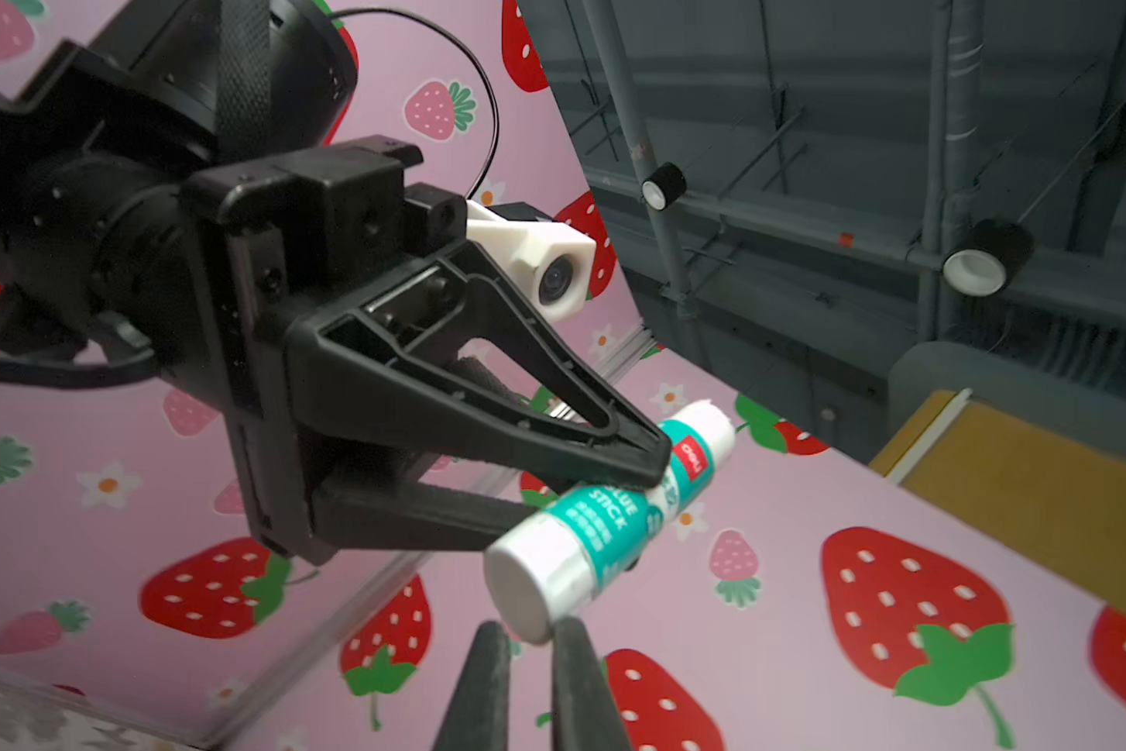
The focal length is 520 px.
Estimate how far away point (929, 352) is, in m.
1.95
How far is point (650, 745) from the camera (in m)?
0.58
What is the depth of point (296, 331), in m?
0.10
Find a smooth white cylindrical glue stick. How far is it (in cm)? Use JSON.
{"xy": [551, 564], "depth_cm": 9.3}
